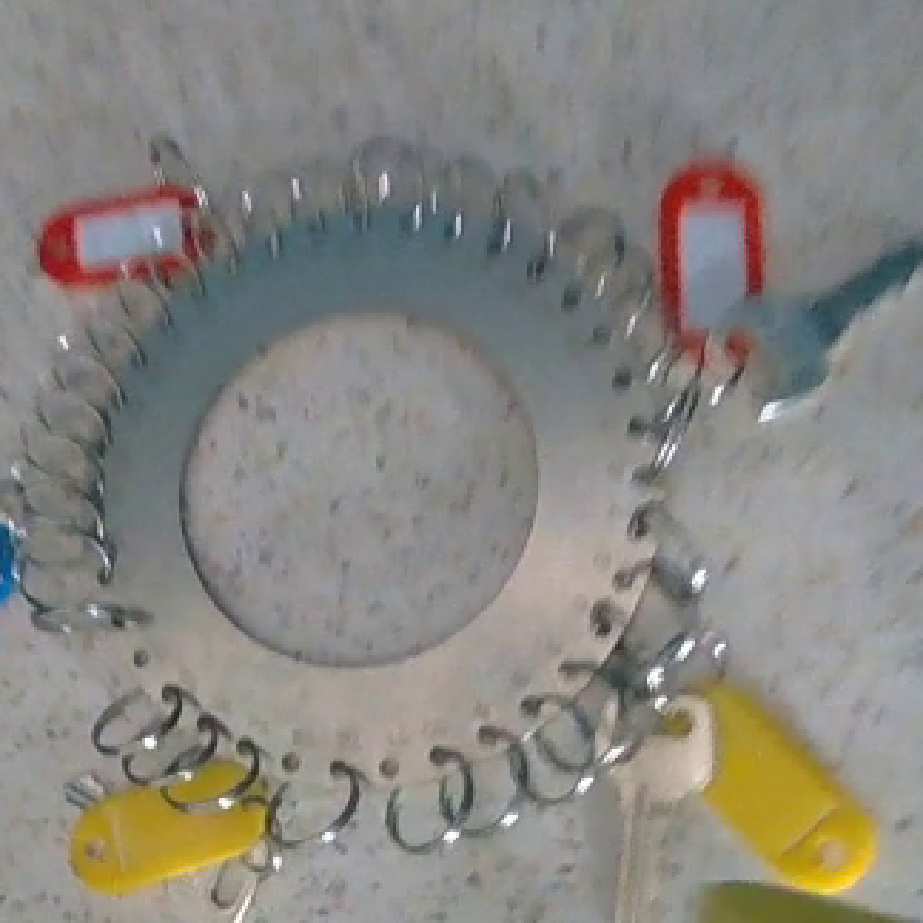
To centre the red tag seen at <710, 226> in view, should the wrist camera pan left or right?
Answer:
right
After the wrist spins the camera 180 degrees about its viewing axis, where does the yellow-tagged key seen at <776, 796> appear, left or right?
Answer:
left
